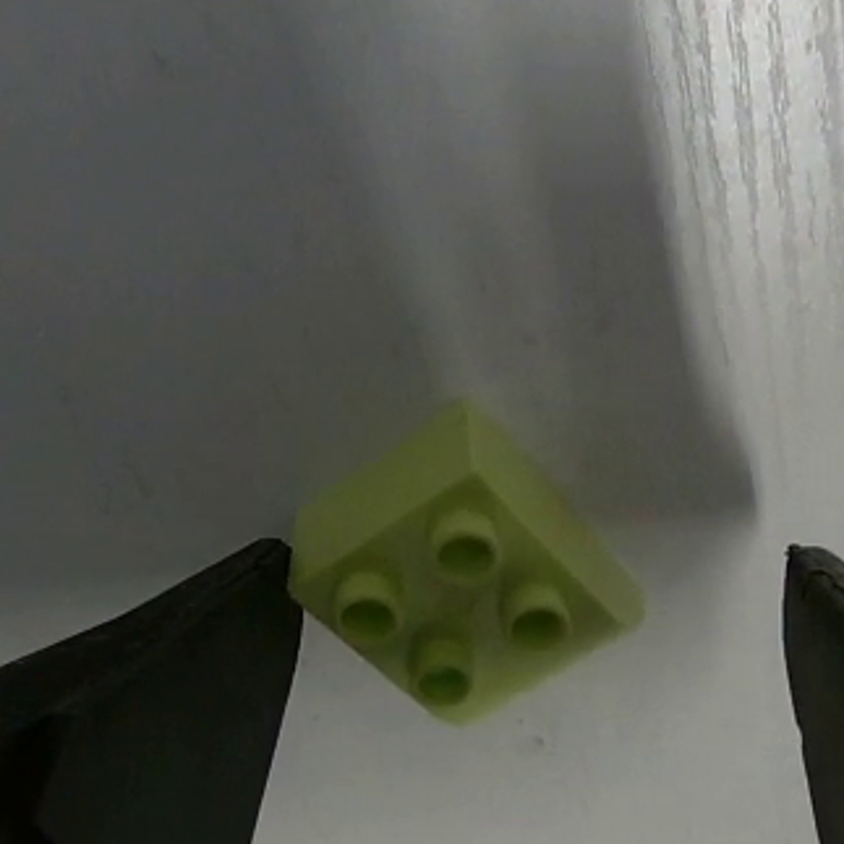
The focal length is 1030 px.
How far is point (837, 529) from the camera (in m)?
0.168
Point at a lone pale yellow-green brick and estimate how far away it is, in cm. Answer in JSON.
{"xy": [463, 599], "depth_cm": 13.7}
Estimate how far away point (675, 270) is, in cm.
13.8
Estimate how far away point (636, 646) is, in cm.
17.6
